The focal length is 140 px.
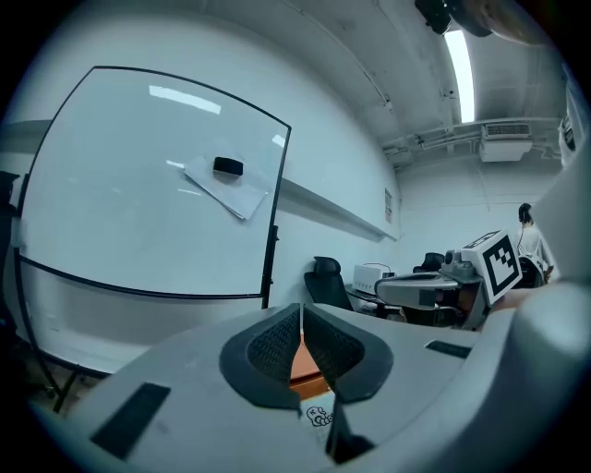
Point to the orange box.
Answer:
(304, 368)

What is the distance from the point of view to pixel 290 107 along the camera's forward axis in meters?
0.831

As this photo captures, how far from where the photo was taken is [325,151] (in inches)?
41.91

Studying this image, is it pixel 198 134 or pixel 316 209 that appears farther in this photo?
pixel 316 209

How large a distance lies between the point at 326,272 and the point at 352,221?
769 millimetres

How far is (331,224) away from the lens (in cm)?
131.9

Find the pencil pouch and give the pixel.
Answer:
(321, 416)

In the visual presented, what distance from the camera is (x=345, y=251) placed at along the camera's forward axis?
4.817ft

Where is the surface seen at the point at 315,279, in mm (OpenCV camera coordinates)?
(132, 324, 1008)

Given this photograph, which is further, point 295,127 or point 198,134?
point 295,127

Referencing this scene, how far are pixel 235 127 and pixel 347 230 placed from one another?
137.0 centimetres

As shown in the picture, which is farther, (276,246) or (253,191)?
(276,246)

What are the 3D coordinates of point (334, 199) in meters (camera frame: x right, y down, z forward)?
(0.308, -0.307, 1.117)

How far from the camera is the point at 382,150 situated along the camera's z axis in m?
2.119

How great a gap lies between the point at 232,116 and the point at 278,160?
0.946 feet

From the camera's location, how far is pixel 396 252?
8.249ft

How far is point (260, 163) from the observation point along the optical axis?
0.561 m

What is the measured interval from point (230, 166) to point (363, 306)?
209.1 centimetres

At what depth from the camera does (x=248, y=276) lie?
1.787ft
